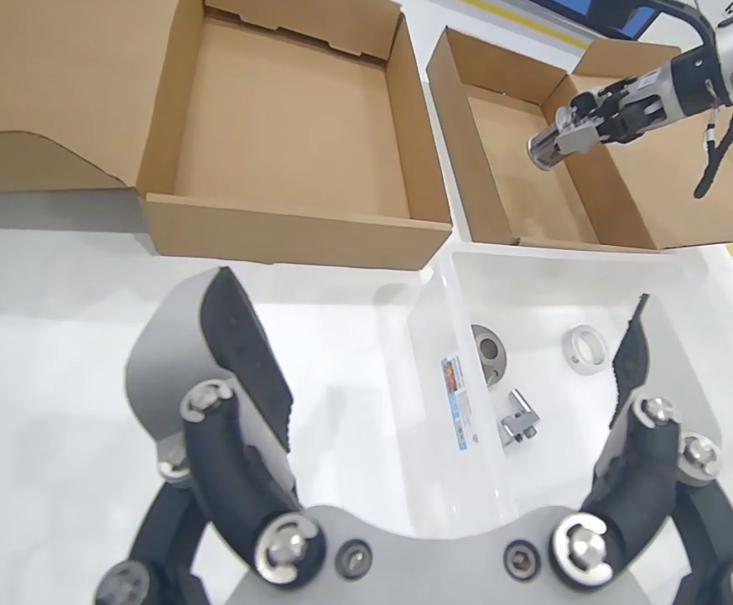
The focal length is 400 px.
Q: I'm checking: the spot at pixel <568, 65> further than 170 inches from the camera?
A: No
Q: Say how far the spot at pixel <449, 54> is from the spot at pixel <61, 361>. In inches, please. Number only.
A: 18.6
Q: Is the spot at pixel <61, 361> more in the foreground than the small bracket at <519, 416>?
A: Yes
